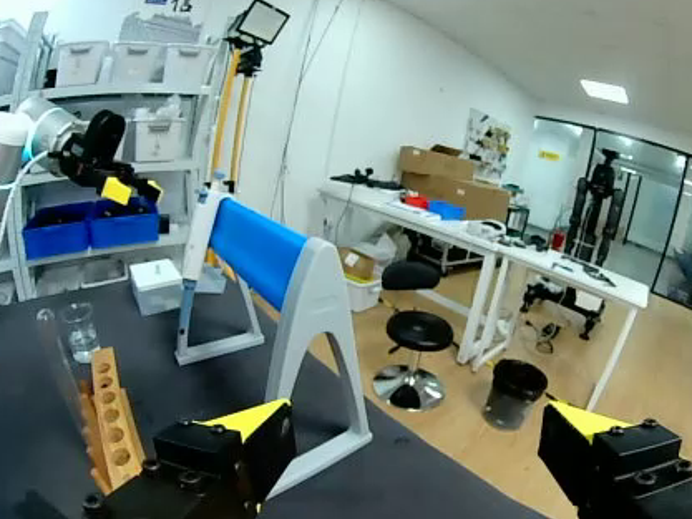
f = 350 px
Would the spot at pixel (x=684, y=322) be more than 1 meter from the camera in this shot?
Yes.

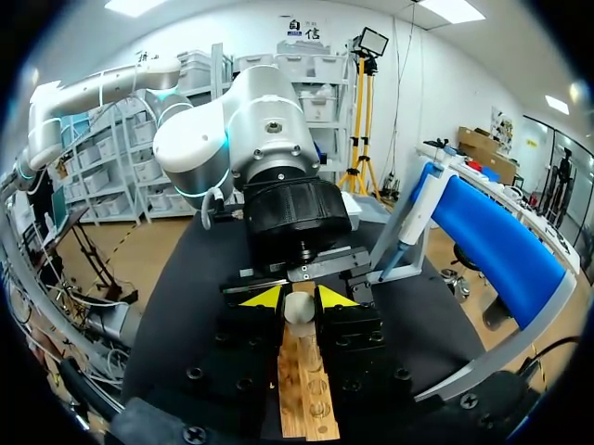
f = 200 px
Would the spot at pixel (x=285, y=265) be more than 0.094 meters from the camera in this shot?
Yes.

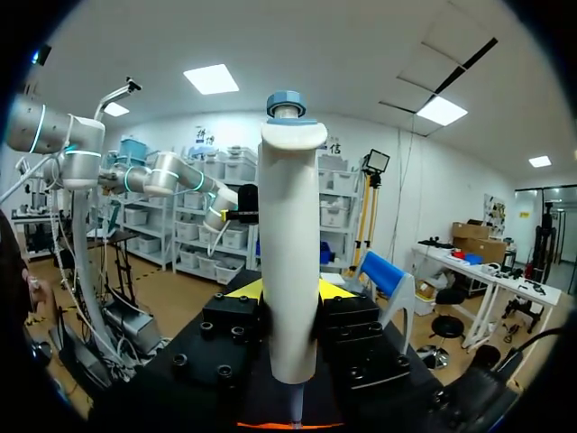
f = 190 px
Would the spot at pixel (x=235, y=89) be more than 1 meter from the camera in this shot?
Yes.

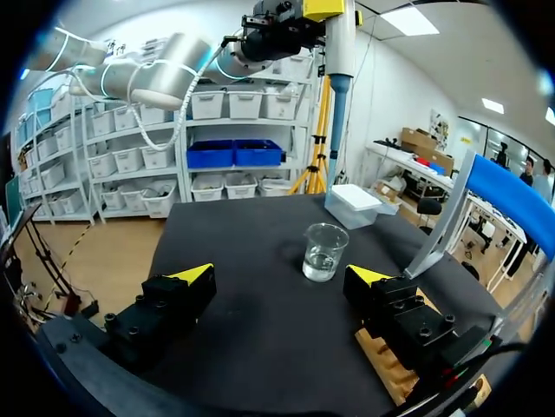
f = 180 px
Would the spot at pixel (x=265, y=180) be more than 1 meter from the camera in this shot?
Yes.

